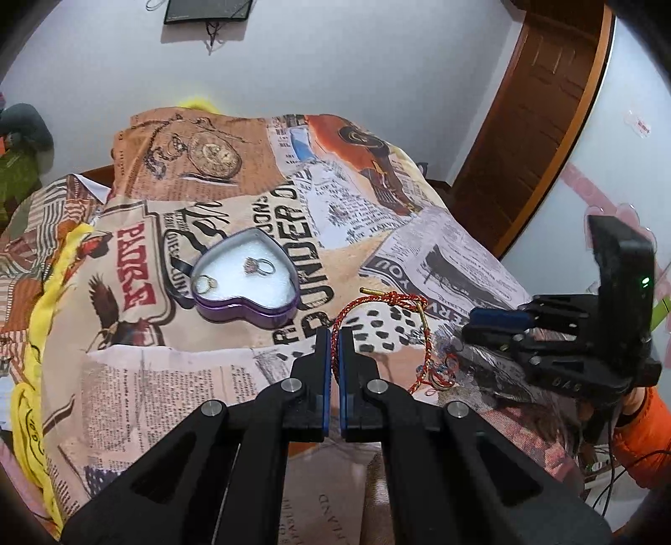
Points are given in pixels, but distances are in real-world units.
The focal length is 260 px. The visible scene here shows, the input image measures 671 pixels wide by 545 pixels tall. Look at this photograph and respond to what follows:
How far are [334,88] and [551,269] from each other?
1.487 meters

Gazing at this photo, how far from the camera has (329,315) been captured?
237 millimetres

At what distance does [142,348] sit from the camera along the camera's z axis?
16.2 centimetres

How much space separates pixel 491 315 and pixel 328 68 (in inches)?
57.21

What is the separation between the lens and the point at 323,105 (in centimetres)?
125.5

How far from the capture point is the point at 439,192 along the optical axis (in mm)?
2118

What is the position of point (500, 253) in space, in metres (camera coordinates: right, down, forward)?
(0.895, -0.089, 1.200)

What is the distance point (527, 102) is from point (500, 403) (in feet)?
7.087

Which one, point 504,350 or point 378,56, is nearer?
point 504,350

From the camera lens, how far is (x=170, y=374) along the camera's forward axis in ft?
0.519

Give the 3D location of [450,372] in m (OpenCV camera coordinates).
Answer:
(0.094, 0.085, 0.187)

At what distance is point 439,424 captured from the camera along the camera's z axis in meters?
0.063

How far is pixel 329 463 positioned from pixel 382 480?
35mm

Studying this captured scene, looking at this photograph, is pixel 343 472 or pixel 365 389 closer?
pixel 365 389

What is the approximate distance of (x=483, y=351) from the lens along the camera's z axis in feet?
0.687

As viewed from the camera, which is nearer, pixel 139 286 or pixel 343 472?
pixel 343 472

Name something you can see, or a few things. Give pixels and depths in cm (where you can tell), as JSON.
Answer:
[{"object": "printed bedspread", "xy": [428, 260], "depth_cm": 31.6}, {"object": "red-and-gold cord bracelet", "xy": [380, 325]}, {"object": "purple heart-shaped tin", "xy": [246, 280], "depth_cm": 22.9}]

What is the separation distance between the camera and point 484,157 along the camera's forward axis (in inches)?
67.95
